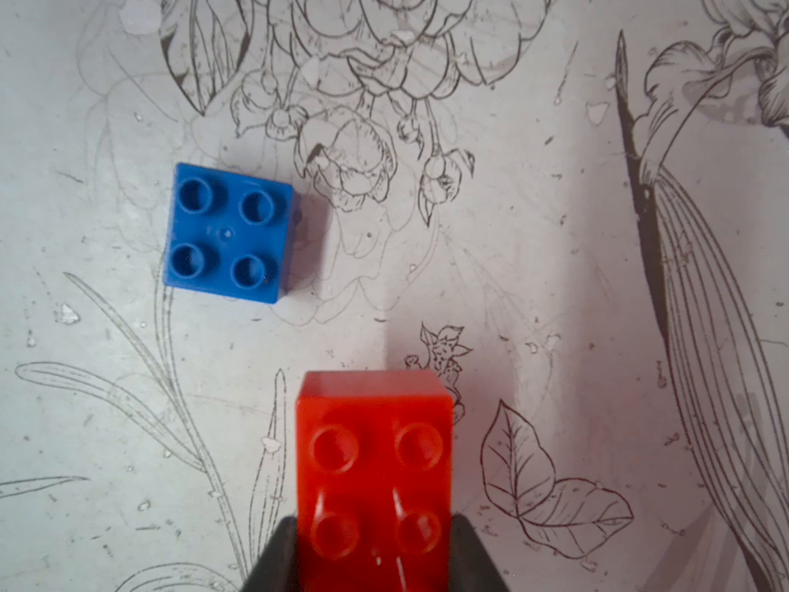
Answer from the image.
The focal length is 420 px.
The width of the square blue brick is 31 millimeters.
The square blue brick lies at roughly 114 millimeters from the camera.
